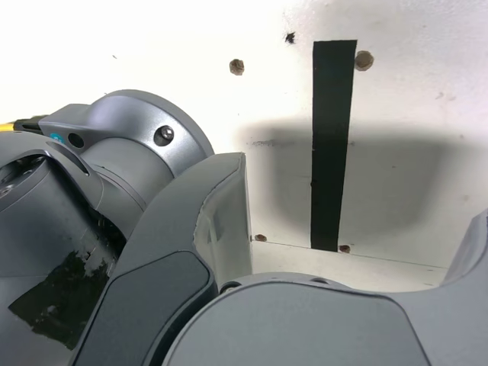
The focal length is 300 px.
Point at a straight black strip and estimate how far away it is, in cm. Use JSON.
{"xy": [332, 55], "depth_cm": 14.5}
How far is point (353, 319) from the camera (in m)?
0.053
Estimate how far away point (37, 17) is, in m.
0.178
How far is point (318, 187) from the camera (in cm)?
19.6
